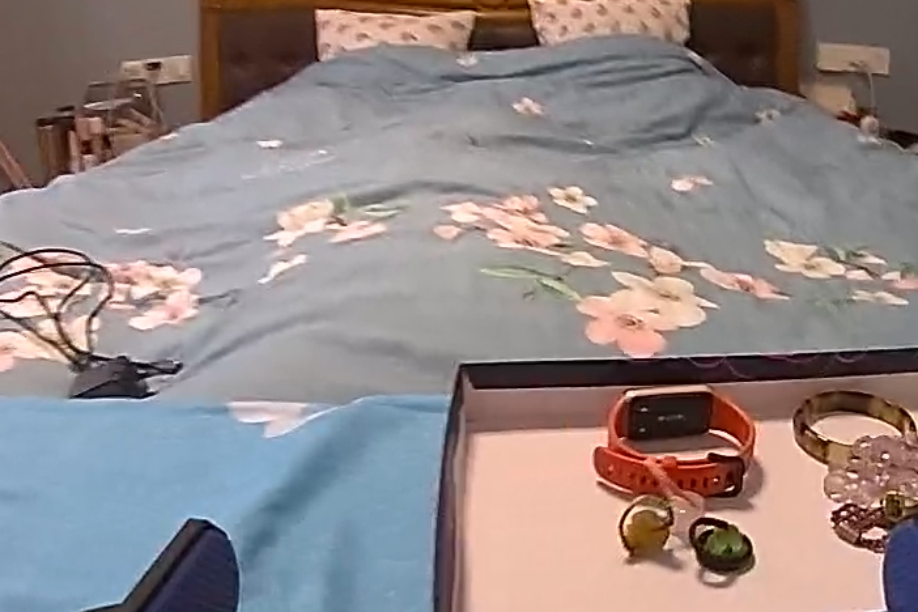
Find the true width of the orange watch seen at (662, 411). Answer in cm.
6.8 centimeters.

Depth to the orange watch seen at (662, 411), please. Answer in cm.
36.7 centimeters.

